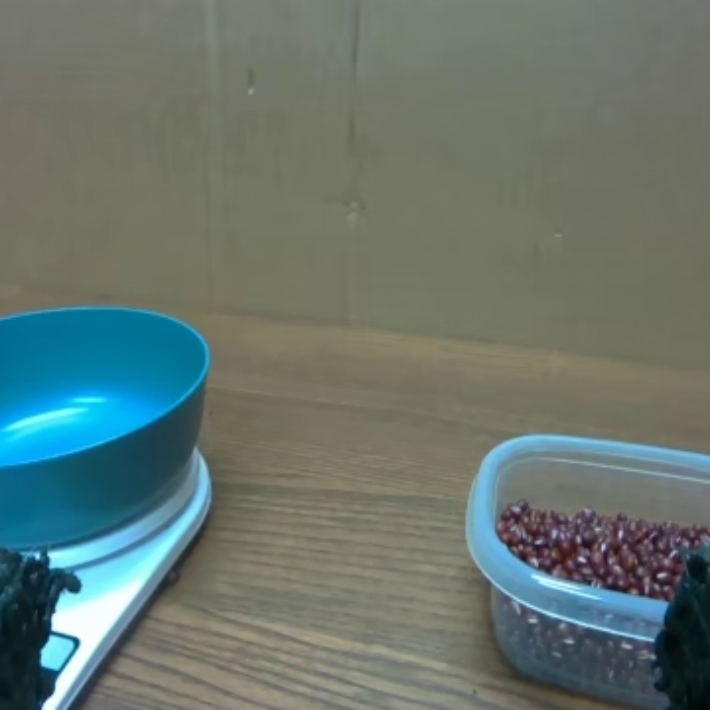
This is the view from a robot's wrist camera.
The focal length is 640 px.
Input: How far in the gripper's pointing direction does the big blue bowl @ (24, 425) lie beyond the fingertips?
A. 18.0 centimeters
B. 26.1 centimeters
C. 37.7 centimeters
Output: B.
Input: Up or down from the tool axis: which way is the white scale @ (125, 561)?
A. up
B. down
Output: B.
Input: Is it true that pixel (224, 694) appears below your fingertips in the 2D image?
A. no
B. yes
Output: B.
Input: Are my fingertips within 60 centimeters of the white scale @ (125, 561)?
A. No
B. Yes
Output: B.
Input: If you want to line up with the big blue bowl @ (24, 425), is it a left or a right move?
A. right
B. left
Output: B.
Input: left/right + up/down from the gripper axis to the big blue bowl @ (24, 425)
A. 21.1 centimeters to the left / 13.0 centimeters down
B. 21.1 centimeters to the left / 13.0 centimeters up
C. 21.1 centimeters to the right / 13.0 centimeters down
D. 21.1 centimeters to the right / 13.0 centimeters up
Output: A.
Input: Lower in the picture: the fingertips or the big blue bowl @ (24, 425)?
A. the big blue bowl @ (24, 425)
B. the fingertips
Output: B.
